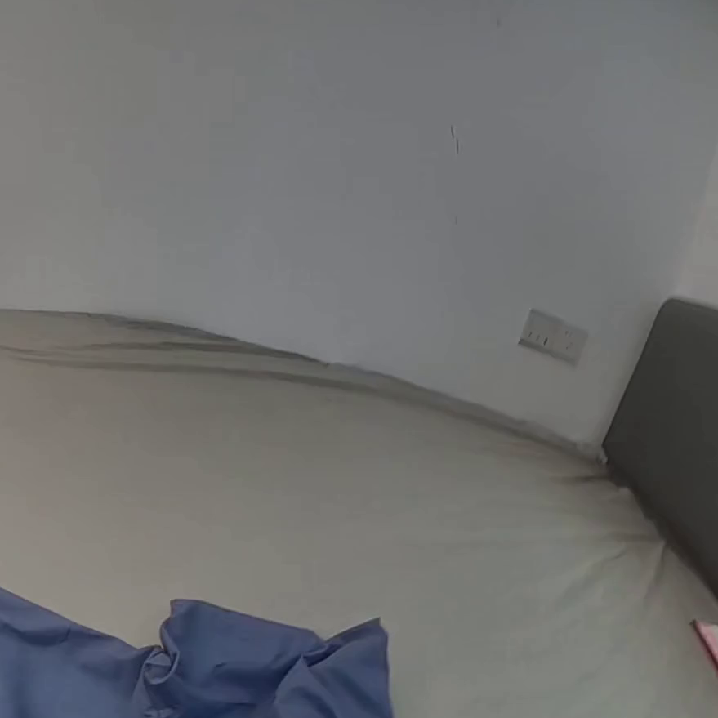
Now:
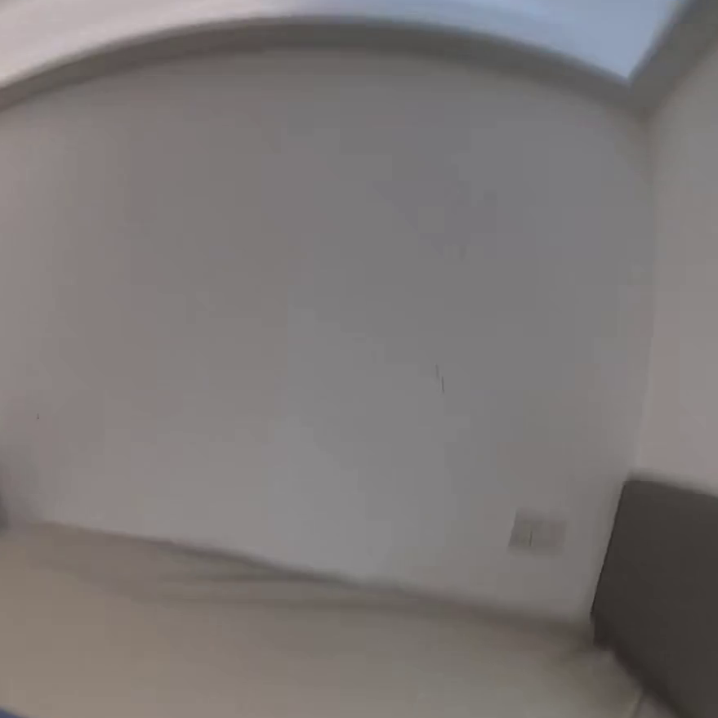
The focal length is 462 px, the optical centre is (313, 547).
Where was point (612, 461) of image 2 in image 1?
[650, 278]
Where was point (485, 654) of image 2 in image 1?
[482, 460]
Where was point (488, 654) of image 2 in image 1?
[486, 461]
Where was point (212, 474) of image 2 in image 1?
[161, 232]
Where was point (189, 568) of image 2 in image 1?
[123, 339]
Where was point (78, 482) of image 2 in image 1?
[7, 257]
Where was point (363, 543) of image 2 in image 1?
[340, 319]
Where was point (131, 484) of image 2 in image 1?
[65, 252]
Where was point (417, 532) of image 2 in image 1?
[408, 313]
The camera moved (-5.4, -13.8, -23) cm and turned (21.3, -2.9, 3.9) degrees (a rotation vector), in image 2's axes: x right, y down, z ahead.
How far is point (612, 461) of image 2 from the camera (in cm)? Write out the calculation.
In image 1: (650, 278)
Lens distortion: too large to triangulate
Estimated depth ≈ 126.0 cm
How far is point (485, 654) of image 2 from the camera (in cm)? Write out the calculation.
In image 1: (482, 460)
Lens distortion: too large to triangulate
Estimated depth ≈ 107.0 cm
